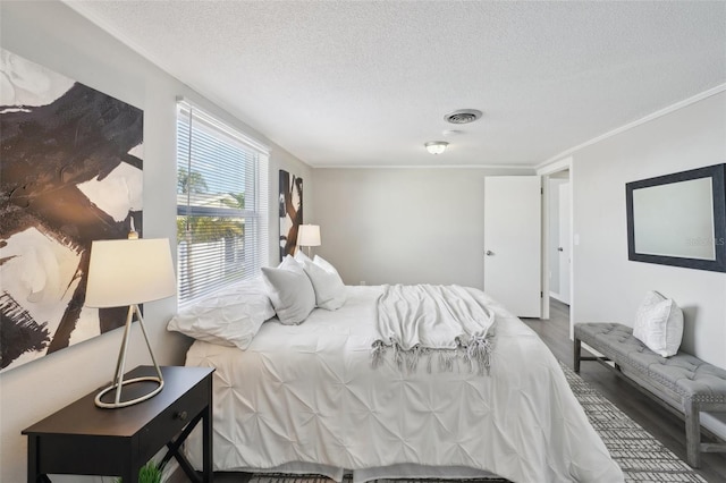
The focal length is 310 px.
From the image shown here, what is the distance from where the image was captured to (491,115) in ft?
8.41

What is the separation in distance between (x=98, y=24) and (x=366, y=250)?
3.93 metres

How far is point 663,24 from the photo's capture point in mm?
1407

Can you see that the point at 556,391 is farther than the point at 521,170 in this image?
No

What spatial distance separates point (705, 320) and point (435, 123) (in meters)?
2.39

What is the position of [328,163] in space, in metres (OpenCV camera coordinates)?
(-0.52, -1.17, 4.72)

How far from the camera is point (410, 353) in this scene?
1.78 metres

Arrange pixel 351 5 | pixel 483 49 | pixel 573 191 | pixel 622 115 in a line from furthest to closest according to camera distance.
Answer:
pixel 573 191 > pixel 622 115 > pixel 483 49 > pixel 351 5

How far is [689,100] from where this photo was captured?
2232mm

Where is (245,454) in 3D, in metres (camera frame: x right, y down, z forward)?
(-0.65, 1.18, 1.75)

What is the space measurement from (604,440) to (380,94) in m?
2.72

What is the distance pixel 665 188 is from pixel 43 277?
3753mm

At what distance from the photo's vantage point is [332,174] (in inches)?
195

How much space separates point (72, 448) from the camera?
3.46ft

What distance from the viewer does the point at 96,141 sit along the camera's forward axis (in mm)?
1353

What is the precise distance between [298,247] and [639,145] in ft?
12.0

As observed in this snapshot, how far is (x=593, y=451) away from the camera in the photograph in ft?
5.30

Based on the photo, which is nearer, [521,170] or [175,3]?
[175,3]

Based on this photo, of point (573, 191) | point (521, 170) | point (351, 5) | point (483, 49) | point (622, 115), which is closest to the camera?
point (351, 5)

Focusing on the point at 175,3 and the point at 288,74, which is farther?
the point at 288,74

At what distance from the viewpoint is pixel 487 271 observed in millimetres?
4730

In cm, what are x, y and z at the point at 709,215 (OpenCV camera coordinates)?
(232, -17, 210)

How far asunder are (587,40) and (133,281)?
2255 mm
